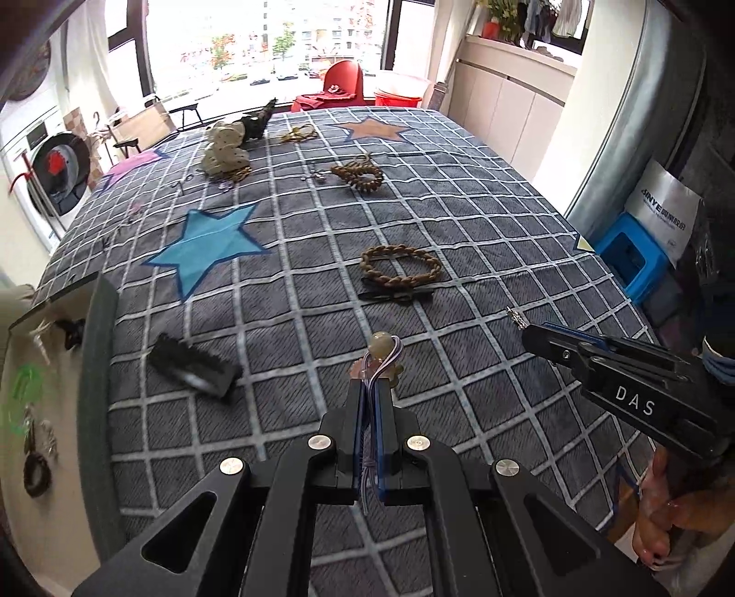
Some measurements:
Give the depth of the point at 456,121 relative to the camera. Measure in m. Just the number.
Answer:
1.70
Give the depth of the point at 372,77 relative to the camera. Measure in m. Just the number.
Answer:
1.47
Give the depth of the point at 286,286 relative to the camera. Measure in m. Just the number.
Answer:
0.21
